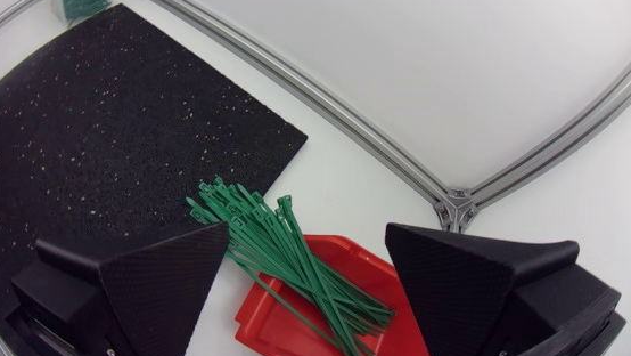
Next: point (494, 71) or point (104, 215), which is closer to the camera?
Point (104, 215).
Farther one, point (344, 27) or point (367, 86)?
Point (367, 86).
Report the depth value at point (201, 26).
Approx. 473 millimetres.
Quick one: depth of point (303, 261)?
Approx. 281 millimetres.
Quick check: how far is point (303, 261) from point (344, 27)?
Approx. 391 millimetres.
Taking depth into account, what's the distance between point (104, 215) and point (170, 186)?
Approx. 104 millimetres.
